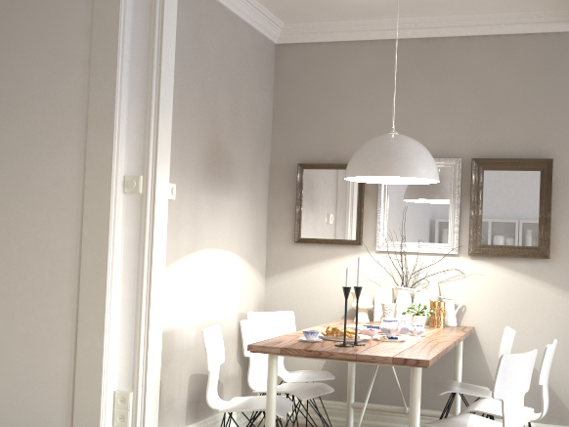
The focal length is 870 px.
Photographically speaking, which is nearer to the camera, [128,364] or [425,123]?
[128,364]

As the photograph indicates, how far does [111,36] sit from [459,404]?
3182 mm

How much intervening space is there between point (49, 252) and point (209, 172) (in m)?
1.30

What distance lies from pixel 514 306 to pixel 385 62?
1848mm

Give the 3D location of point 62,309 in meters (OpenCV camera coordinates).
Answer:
(-1.06, 0.46, 4.10)

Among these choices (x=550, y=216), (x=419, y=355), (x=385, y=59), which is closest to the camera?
(x=419, y=355)

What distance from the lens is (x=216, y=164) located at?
5.25 metres

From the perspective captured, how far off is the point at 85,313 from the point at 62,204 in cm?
54

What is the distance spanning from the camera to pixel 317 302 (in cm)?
605

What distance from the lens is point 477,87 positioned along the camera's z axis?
5.79 metres

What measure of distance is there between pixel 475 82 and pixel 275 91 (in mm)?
1394

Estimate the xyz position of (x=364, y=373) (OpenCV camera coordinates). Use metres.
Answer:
(0.54, 1.09, 5.93)

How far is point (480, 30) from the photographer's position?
5777 mm

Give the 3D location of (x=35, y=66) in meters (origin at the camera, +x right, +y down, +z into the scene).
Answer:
(-1.22, -0.72, 4.21)

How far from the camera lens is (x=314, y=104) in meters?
6.13

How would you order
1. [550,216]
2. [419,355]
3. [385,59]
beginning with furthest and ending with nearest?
1. [385,59]
2. [550,216]
3. [419,355]

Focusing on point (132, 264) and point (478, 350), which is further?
point (478, 350)

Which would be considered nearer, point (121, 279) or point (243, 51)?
point (121, 279)

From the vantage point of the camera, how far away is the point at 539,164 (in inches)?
222

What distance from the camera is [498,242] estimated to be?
5698 millimetres

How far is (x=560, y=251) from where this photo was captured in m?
5.58

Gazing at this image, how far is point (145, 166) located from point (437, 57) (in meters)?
2.57

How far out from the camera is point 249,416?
583cm
